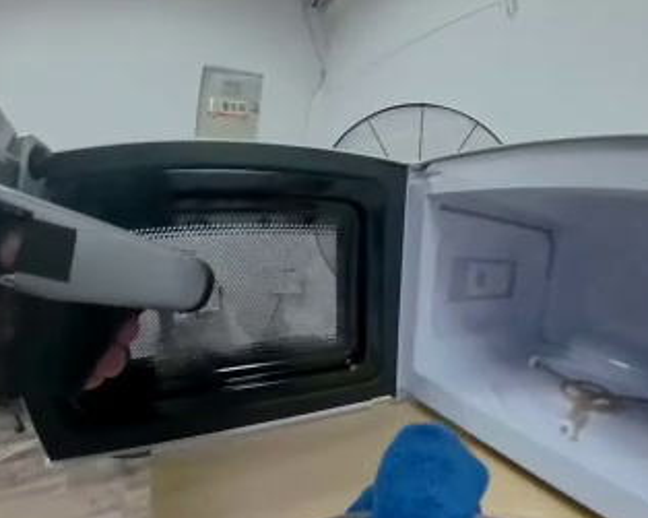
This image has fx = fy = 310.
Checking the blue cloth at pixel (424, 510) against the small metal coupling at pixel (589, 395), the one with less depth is the blue cloth.
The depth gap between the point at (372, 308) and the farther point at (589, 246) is 0.049 m.
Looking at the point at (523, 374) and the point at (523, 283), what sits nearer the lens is the point at (523, 374).
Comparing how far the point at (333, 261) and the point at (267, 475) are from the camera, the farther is the point at (333, 261).
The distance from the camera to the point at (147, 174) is 0.240 m.
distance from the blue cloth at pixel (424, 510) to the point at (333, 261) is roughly 0.244 m
